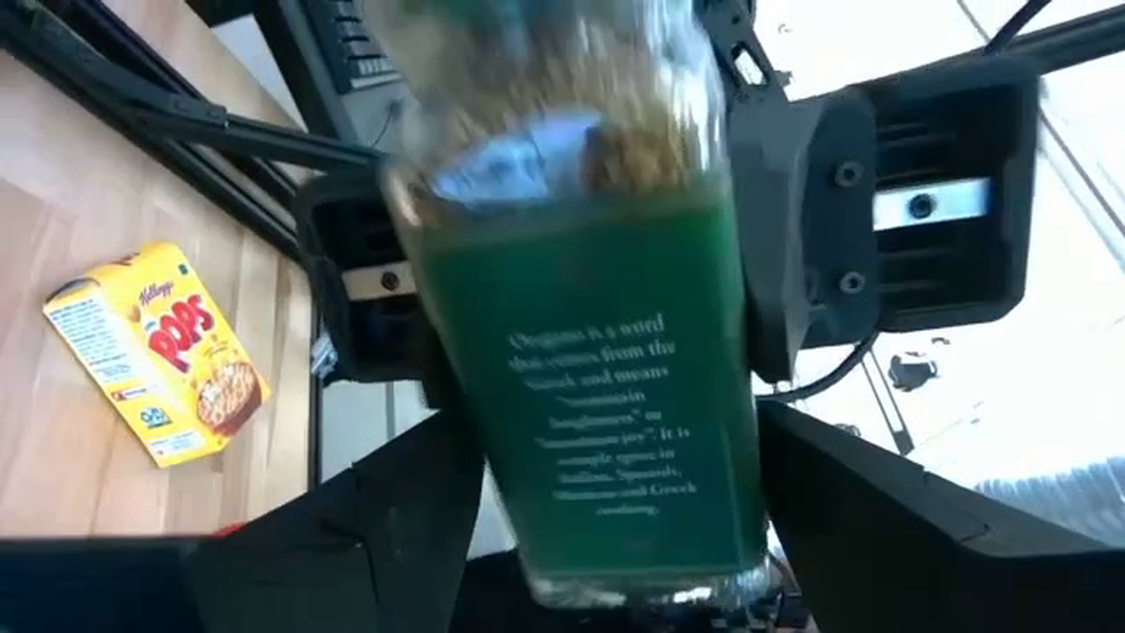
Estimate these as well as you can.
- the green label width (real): 4.0 cm
